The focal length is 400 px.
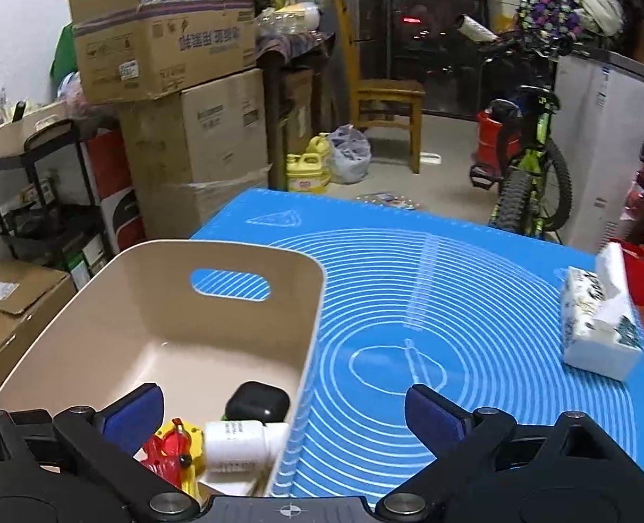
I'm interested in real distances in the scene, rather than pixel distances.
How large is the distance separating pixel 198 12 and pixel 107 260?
0.78 meters

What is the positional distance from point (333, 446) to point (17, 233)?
114.4 cm

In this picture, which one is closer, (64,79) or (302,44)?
(64,79)

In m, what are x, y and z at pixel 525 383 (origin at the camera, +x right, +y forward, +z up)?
(0.215, 0.361, -0.121)

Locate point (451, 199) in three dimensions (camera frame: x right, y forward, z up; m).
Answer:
(0.597, 1.755, 0.293)

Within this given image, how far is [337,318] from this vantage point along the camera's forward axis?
1.480 feet

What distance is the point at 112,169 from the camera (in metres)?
1.03

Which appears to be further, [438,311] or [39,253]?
[39,253]

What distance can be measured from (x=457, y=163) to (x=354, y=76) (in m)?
0.77

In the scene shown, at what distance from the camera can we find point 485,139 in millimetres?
2002

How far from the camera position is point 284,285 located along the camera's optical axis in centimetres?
35.6

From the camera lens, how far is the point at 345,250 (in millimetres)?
566

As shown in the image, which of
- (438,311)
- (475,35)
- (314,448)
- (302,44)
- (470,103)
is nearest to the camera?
(314,448)

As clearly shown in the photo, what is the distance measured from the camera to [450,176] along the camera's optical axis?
200.1 cm

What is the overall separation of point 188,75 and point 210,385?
31.59 inches

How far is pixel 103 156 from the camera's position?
0.99 m

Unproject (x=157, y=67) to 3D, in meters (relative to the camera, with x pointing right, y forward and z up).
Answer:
(-0.357, 0.762, 0.447)

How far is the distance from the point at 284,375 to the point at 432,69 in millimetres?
3099

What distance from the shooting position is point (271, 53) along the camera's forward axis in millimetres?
1127

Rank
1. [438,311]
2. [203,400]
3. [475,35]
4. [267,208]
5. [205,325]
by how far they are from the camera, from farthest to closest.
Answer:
[475,35] → [267,208] → [438,311] → [205,325] → [203,400]

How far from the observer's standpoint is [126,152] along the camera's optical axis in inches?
41.56

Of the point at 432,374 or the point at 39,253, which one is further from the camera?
the point at 39,253

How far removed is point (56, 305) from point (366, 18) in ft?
8.22
